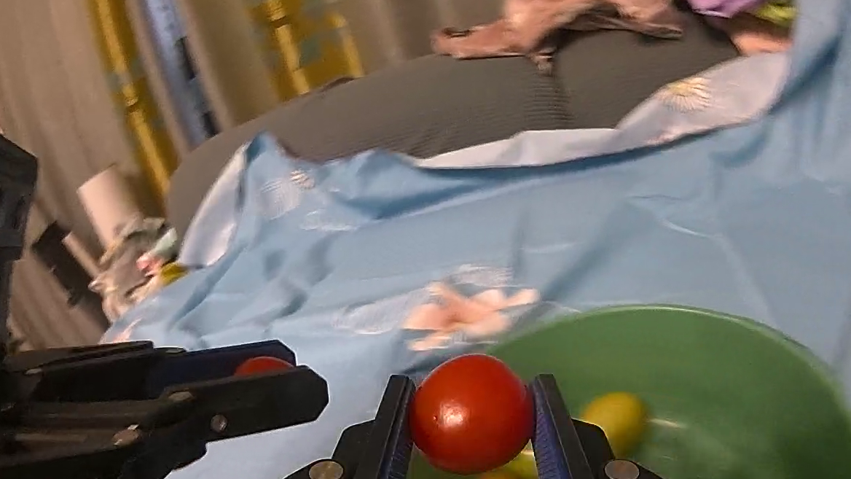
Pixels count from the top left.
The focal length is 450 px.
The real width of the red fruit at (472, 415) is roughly 3.1 cm.
